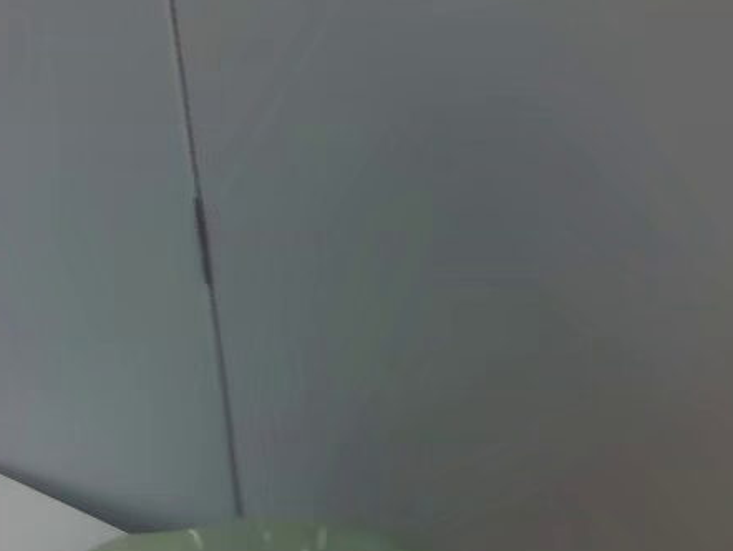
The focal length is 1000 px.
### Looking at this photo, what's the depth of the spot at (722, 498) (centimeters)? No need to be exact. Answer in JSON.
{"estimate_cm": 37}

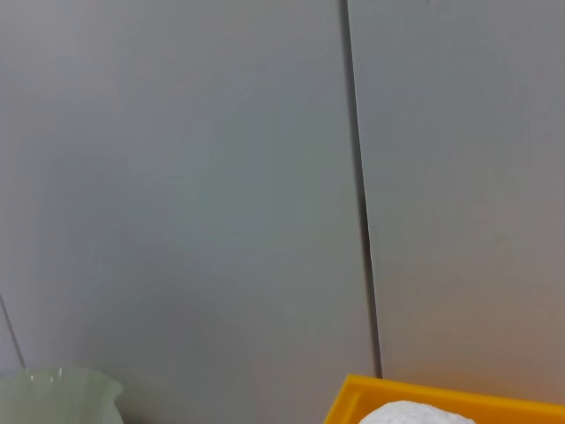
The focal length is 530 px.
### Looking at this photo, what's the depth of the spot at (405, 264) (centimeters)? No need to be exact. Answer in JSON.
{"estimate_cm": 36}

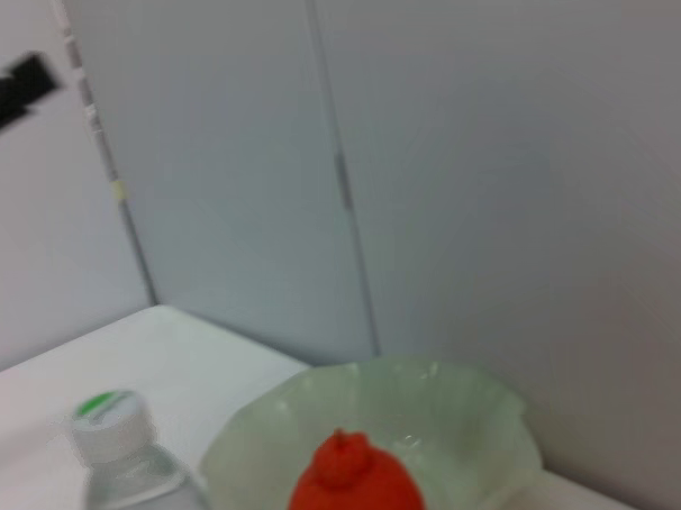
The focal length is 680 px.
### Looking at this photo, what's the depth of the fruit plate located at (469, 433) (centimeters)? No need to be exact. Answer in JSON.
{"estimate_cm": 48}

